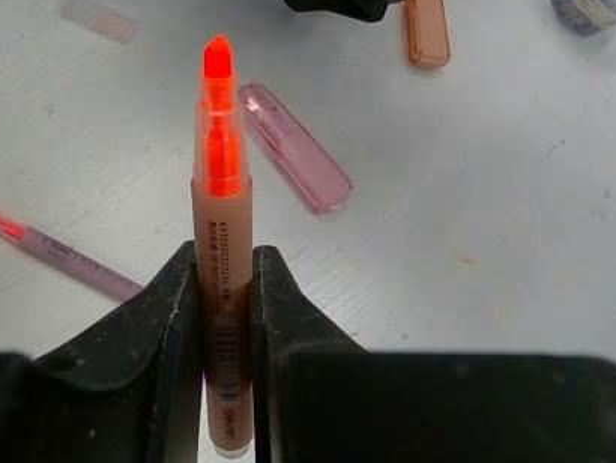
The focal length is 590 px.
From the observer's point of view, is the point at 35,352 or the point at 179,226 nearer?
the point at 35,352

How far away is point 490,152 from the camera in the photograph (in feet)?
1.293

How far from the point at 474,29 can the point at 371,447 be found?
41.6 centimetres

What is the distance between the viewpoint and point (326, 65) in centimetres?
35.6

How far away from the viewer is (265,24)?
0.344 m

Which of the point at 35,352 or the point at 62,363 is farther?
the point at 35,352

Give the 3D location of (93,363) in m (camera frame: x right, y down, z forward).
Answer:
(-0.027, 0.017, 0.074)

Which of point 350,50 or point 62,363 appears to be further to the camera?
point 350,50

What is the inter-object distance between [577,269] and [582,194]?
5.3 centimetres

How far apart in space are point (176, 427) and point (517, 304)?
33.3 centimetres

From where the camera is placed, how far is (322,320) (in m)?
0.096

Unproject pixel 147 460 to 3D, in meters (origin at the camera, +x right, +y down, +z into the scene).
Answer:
(-0.018, 0.026, 0.067)

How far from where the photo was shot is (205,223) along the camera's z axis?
10.7 centimetres

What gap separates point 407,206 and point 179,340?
11.34 inches

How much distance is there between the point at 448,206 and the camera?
375mm

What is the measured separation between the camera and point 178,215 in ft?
1.010

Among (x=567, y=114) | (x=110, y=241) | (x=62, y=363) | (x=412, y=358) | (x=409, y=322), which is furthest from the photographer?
(x=567, y=114)

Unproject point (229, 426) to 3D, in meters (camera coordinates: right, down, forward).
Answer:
(-0.018, 0.044, 0.137)

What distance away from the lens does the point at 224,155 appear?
99 millimetres

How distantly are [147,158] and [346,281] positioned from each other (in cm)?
13.0

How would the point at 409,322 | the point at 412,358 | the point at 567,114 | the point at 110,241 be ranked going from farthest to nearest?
the point at 567,114 > the point at 409,322 > the point at 110,241 > the point at 412,358

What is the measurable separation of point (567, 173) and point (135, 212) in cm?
29.1

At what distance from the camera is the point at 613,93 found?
1.461 ft
